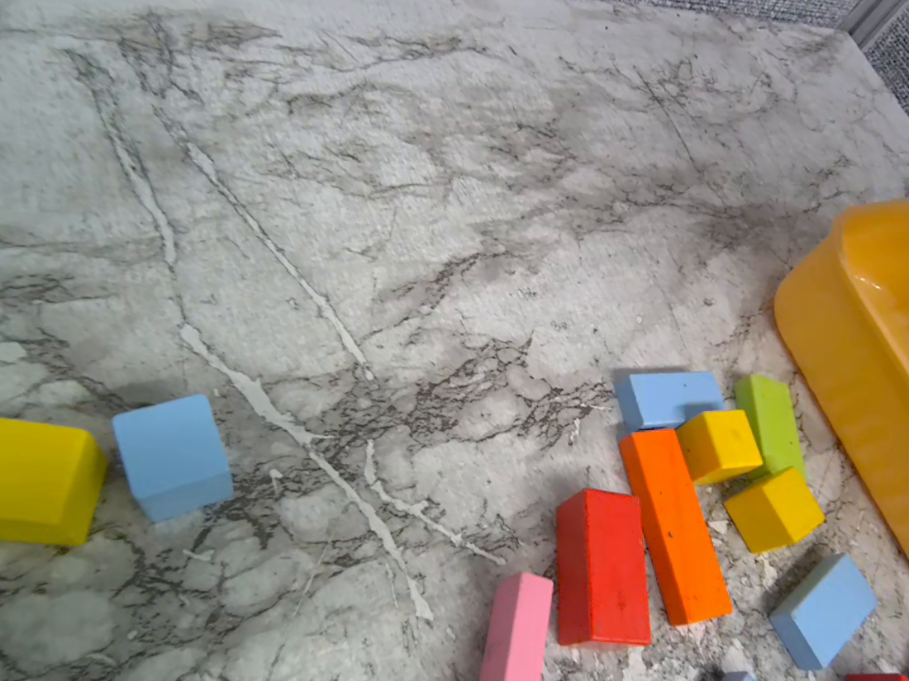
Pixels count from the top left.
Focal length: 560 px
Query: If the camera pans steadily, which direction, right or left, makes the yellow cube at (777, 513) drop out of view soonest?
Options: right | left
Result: left
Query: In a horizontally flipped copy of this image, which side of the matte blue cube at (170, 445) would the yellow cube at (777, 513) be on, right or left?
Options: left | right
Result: left
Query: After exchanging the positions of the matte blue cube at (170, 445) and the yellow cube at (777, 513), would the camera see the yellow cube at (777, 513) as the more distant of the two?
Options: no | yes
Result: no
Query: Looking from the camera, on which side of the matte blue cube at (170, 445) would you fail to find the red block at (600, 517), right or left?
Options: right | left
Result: left
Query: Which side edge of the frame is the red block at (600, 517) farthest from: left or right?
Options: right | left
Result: left
